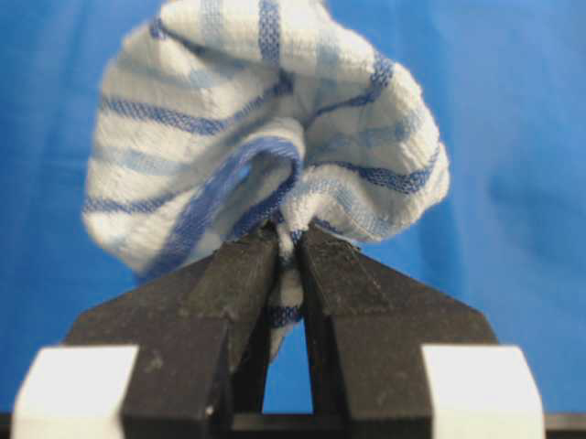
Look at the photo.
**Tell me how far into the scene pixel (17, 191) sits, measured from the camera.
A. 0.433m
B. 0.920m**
A. 0.433m

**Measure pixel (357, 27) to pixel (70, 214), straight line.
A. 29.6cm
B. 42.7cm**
A. 29.6cm

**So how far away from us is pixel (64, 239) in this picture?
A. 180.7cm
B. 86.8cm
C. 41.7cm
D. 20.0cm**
C. 41.7cm

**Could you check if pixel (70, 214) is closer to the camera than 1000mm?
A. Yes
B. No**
A. Yes

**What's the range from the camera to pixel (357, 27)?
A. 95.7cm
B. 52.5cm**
B. 52.5cm

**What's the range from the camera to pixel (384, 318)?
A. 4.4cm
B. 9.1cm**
B. 9.1cm

